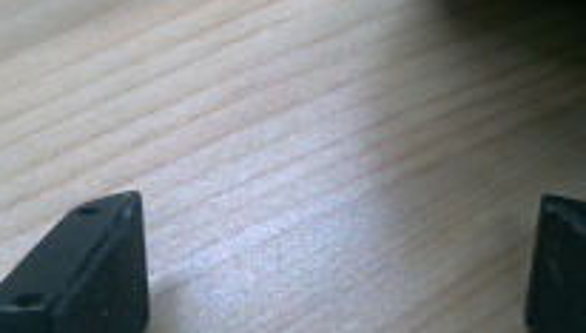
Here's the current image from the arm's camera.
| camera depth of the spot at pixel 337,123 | 5 inches. |
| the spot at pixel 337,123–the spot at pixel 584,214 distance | 2 inches. |
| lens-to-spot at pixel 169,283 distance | 4 inches. |
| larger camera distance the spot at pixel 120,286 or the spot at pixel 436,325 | The spot at pixel 436,325. |
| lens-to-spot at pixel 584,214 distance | 3 inches. |
